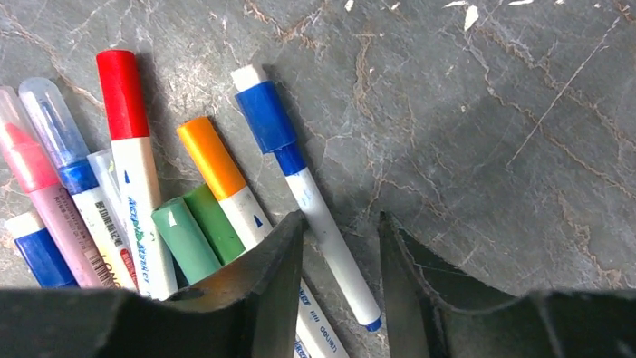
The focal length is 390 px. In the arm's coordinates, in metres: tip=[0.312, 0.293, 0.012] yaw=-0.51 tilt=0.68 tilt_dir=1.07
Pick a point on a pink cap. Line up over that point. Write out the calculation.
Pink cap: at (2, 114)
Going straight down, the gripper lands at: (342, 216)
Offset right in the picture ≈ -0.122 m
Offset up in the picture ≈ 0.040 m
Picture right, in the arm's axes = (cos(yaw), sin(yaw)) = (cos(-0.51), sin(-0.51)) = (0.873, -0.488)
Picture up, in the arm's axes = (-sin(yaw), cos(yaw)) = (0.488, 0.873)
Move = offset right · picture right + offset up · picture up = -0.122 · (0.873, -0.488) + 0.040 · (0.488, 0.873) = (-0.087, 0.094) m
Target = tip + move = (0.312, 0.293) + (-0.087, 0.094) = (0.225, 0.387) m
Distance to move = √((-0.087)² + 0.094²) = 0.128 m
Already lined up (within 0.02 m)? 0.128 ≥ 0.02, so no
